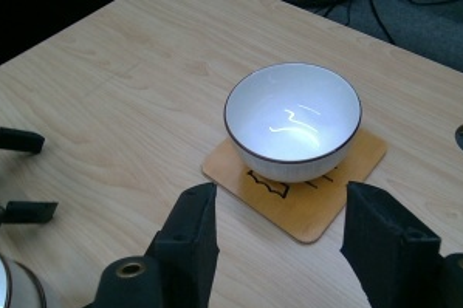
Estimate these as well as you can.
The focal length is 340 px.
Width across the bowl at x=293, y=104, please. No need to be exact. Don't use digits. -> one hundred twelve millimetres
